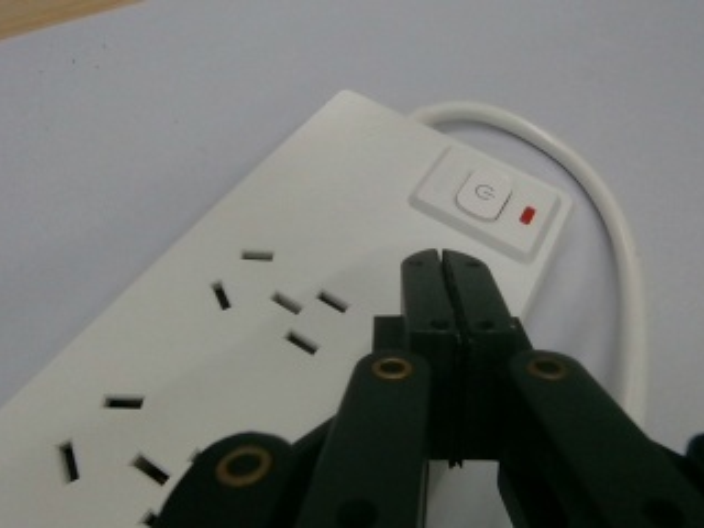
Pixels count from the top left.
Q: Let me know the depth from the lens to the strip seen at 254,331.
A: 11.2 cm
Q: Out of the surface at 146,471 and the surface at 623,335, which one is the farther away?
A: The surface at 623,335
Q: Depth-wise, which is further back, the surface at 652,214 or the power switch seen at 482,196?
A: The surface at 652,214
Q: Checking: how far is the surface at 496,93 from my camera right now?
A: 20.0 cm
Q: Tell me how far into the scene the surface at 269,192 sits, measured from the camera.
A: 13.5 cm
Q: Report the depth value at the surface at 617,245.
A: 15.3 cm
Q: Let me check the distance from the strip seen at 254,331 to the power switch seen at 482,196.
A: 7.2 cm
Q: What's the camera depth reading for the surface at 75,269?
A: 14.8 cm
